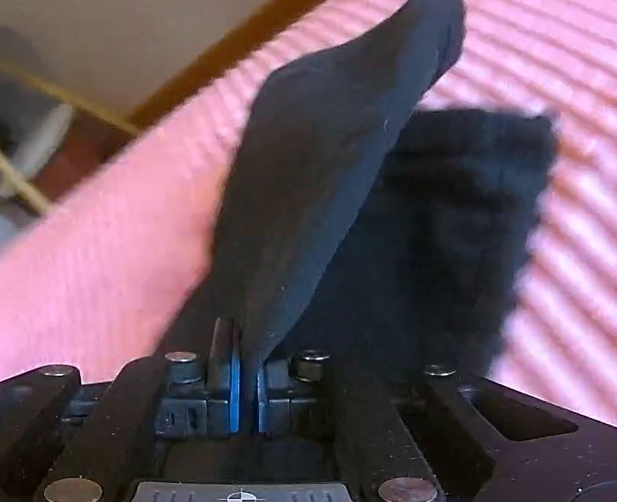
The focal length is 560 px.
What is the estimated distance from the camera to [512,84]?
25.1cm

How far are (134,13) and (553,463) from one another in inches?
70.57

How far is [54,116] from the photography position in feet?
5.48

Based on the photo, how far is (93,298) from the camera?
354 millimetres

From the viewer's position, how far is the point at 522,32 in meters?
0.27

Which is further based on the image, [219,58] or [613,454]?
[219,58]

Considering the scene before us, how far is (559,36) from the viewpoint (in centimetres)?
24.8

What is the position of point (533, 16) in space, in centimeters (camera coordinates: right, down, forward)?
(12.3, -12.1, 26.7)

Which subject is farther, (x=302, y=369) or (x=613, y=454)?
(x=302, y=369)

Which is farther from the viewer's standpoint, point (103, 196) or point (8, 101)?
point (8, 101)

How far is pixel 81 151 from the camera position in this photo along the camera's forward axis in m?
1.72

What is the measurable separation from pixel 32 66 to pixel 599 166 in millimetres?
1889

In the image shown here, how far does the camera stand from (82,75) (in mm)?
1715

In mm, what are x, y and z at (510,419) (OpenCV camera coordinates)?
(31, 26, 80)

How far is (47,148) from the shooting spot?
1.59m

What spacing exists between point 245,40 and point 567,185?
5.404ft

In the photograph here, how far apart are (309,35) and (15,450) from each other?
380 millimetres
